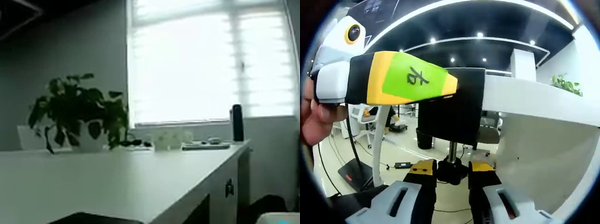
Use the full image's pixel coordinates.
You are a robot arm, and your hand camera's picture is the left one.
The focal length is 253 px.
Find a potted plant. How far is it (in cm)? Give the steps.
Location: (74, 109)
Edges: (28, 116), (125, 108)
Size in the image = sqrt((125 - 28)^2 + (116 - 108)^2) = 97 px
Real size: about 39.8 cm
Distance from the camera = focal length * real size / size in the image = 253 * 39.8 / 97 = 103.8 cm
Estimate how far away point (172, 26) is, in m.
2.515
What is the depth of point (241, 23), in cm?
218.0
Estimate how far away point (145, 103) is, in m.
2.649
